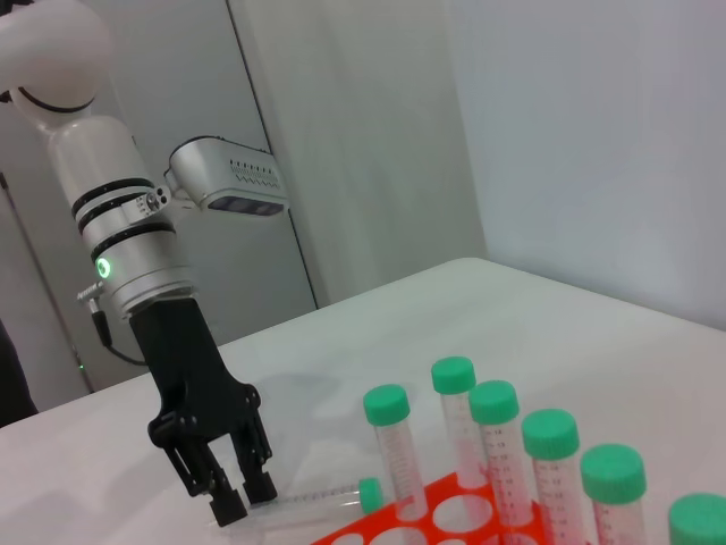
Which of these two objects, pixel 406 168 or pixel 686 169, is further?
pixel 406 168

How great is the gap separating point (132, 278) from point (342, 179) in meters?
1.195

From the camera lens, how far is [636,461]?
237 mm

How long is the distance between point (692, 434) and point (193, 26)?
172.7 centimetres

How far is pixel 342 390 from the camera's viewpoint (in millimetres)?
638

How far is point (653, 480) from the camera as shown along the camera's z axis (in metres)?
0.426

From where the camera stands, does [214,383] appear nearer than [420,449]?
Yes

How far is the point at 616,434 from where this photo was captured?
480 millimetres

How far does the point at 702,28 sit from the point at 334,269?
145.3 cm

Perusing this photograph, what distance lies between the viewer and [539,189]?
0.736 m

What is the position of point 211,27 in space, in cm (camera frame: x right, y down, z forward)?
(-42.8, -66.4, 186.3)

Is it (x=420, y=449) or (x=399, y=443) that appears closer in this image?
(x=399, y=443)

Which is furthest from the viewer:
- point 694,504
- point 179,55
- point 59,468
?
point 179,55

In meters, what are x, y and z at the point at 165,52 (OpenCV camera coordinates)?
(-0.546, -0.590, 1.841)

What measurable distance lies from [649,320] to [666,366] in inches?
3.47

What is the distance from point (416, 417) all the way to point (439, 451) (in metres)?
0.057

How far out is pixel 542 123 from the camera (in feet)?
2.267

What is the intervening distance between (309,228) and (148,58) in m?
0.617

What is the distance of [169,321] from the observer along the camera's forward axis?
0.439 meters

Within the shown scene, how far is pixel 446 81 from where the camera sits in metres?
1.086

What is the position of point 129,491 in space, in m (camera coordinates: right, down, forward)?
(-0.191, 0.172, 0.551)

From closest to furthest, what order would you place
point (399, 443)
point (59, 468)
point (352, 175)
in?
point (399, 443) < point (59, 468) < point (352, 175)

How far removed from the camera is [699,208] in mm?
548
